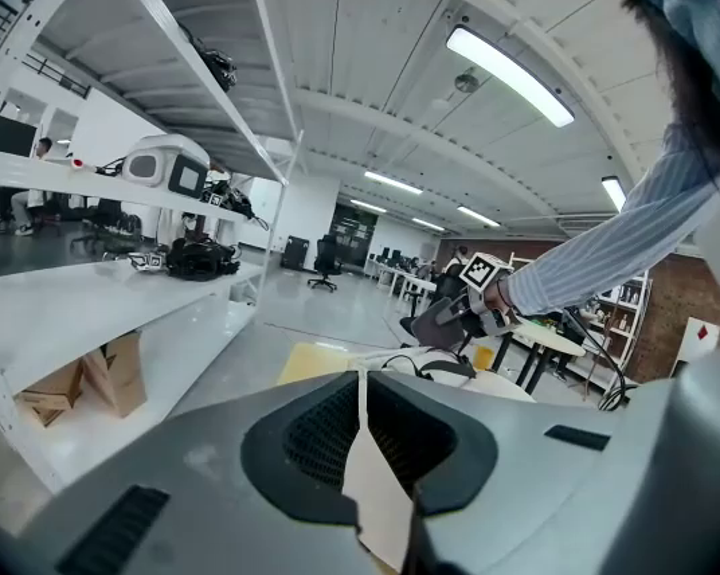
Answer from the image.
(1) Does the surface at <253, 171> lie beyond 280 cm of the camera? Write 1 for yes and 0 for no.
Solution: 0
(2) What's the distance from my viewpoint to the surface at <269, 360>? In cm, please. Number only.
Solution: 149.3
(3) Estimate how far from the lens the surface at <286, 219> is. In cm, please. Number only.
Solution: 494.7
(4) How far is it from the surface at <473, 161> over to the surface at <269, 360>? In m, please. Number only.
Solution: 3.632
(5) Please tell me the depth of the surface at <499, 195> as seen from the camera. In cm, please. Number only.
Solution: 343.4
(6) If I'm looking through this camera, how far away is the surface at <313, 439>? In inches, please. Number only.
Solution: 2.6
